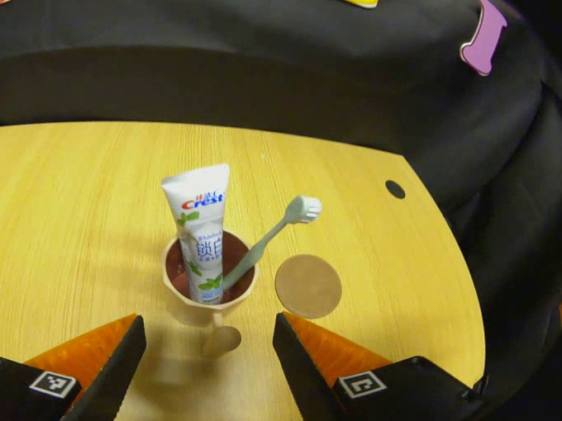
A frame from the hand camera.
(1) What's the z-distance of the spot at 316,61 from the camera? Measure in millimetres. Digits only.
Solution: 370
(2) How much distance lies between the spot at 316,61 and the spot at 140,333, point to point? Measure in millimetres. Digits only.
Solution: 459
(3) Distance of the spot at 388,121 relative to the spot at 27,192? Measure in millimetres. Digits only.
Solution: 658
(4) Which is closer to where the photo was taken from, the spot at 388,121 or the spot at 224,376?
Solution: spot at 224,376
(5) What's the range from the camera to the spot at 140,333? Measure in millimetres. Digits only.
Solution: 119
